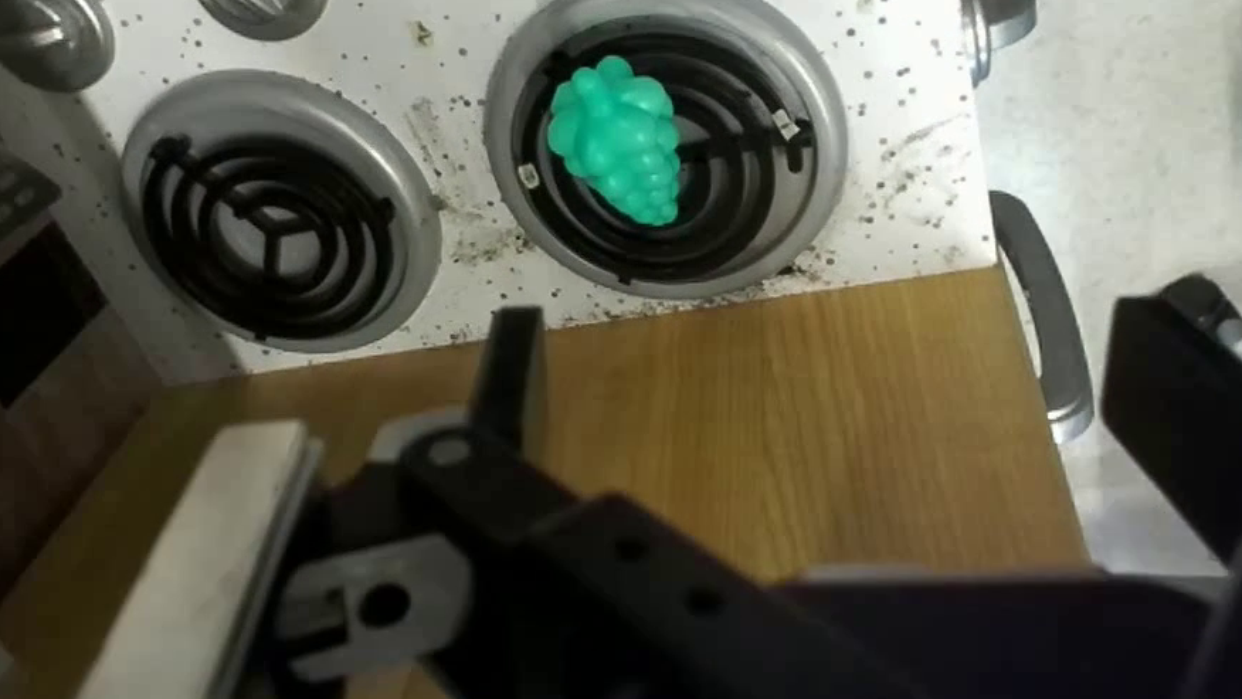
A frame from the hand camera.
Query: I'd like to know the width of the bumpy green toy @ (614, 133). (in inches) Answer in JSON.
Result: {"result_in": 1.9}
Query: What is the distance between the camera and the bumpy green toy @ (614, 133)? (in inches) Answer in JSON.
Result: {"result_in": 12.7}
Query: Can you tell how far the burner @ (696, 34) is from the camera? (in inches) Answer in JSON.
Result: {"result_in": 14.0}
